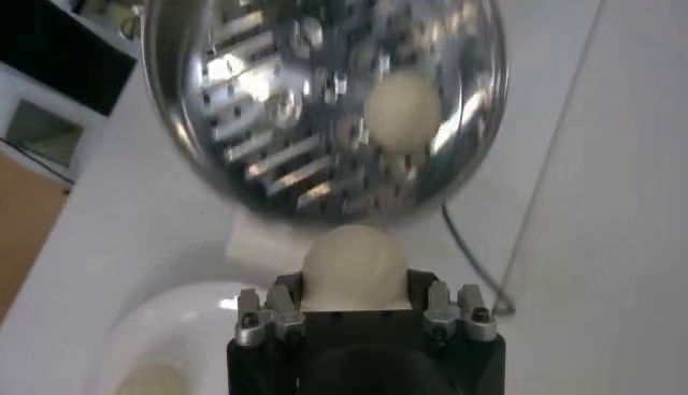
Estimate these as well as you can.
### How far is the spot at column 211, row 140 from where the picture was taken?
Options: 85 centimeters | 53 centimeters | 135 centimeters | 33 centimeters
33 centimeters

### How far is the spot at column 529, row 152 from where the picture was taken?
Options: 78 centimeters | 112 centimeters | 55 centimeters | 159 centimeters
55 centimeters

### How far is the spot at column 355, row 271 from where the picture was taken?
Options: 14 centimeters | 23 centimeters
23 centimeters

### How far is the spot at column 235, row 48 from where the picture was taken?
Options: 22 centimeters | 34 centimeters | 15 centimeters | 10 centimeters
34 centimeters

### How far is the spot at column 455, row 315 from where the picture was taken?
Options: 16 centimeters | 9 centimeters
16 centimeters

